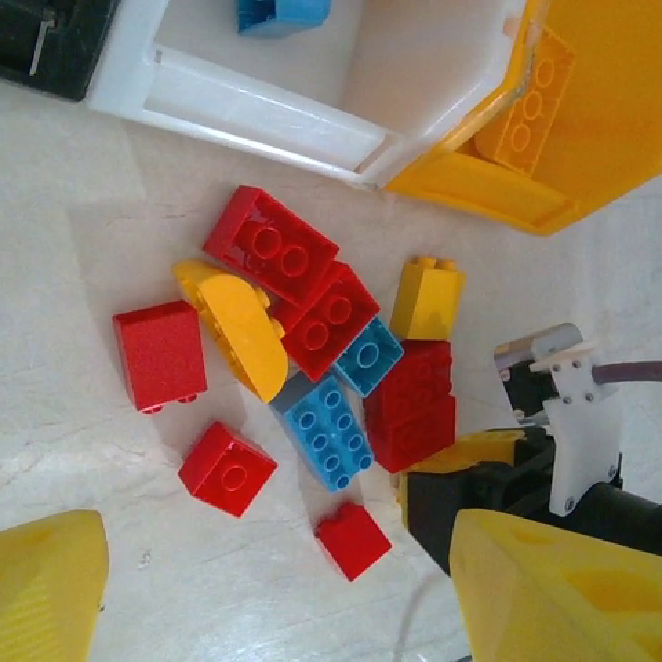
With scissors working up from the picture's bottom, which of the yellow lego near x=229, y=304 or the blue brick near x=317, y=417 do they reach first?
The blue brick

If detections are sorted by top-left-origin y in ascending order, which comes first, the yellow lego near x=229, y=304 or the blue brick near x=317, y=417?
The yellow lego

